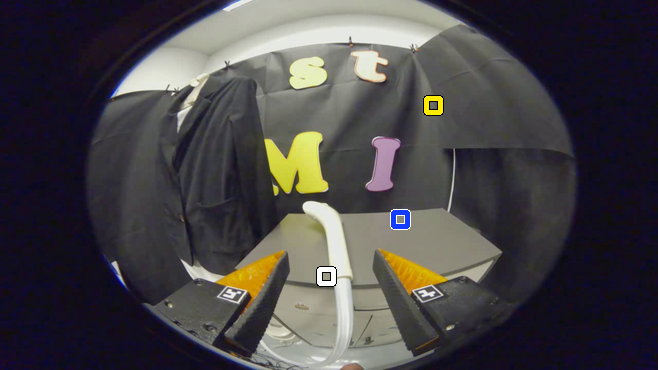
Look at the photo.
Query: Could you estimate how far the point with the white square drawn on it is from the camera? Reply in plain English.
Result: The point with the white square drawn on it is at a depth of 23.0 cm.
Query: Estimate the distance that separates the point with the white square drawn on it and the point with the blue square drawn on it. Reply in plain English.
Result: The segment joining the point with the white square drawn on it and the point with the blue square drawn on it has a length of 28.5 cm.
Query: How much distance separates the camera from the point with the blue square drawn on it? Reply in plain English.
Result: Along the camera's viewing axis, the point with the blue square drawn on it is 42.8 cm out.
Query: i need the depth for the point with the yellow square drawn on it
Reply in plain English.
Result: Along the camera's viewing axis, the point with the yellow square drawn on it is 64.2 cm out.
